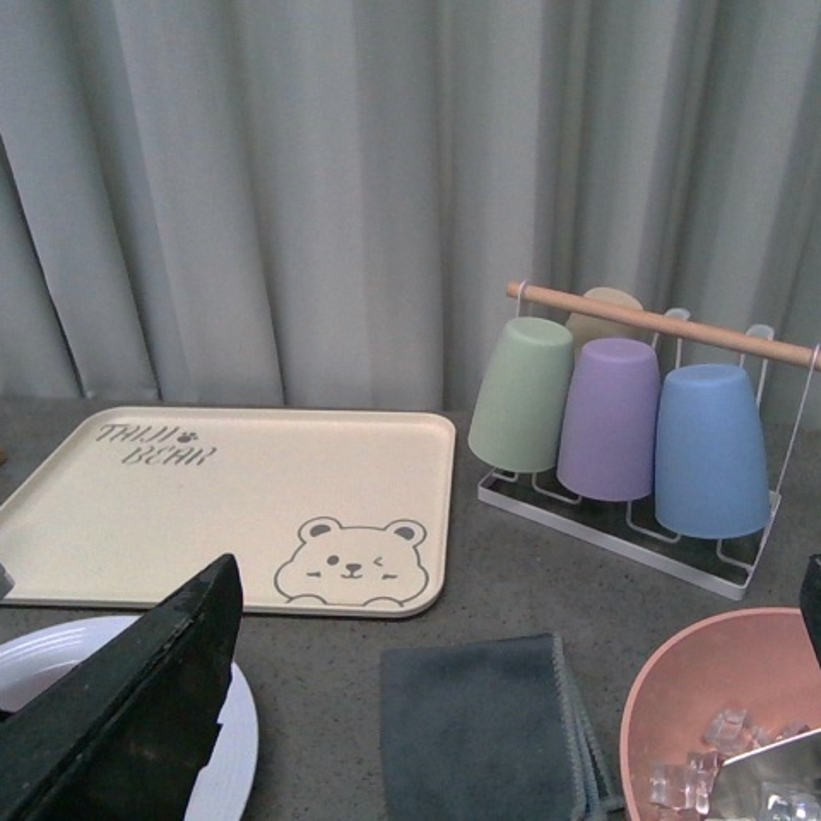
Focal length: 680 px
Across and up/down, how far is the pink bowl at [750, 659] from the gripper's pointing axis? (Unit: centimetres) Right: 15.2 cm, then down: 22.6 cm
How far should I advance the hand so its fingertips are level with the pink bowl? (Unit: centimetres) 17.6 cm
